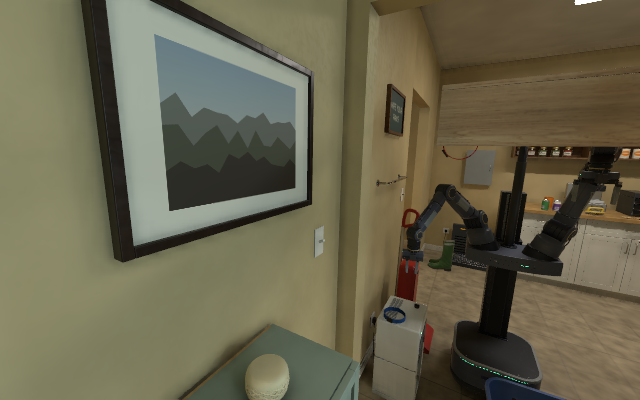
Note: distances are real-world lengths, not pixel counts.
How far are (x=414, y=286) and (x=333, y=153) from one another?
4.743 feet

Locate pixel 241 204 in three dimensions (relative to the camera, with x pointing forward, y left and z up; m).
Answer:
(0.657, 0.199, -0.011)

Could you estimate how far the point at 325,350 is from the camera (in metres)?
0.721

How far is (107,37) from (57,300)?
1.297 ft

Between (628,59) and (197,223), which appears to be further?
(628,59)

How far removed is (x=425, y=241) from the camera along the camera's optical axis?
424.2 centimetres

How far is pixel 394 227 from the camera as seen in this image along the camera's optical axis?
2.260 m

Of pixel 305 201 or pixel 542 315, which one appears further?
pixel 542 315

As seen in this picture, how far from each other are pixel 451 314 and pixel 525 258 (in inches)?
51.34

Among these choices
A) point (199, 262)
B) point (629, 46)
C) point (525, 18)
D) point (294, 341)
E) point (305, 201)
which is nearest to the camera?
point (199, 262)

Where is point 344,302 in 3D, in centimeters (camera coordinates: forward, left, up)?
(128.9, -12.2, -51.0)

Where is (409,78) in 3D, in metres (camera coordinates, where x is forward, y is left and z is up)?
(2.153, -0.744, 1.010)

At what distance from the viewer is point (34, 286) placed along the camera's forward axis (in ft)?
1.189

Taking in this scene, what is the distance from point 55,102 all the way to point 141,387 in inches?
20.61

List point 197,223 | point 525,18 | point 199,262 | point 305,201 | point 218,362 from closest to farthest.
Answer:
point 197,223
point 199,262
point 218,362
point 305,201
point 525,18

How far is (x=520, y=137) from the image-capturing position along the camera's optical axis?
947 mm

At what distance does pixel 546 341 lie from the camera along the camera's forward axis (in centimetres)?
216.0

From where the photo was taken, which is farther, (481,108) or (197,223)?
(481,108)

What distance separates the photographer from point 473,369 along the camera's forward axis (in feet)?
5.291

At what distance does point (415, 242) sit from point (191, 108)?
126.2 cm

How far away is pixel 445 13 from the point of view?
228.1 cm

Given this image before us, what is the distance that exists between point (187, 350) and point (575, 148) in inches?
174.12

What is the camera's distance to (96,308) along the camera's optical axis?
0.428 metres
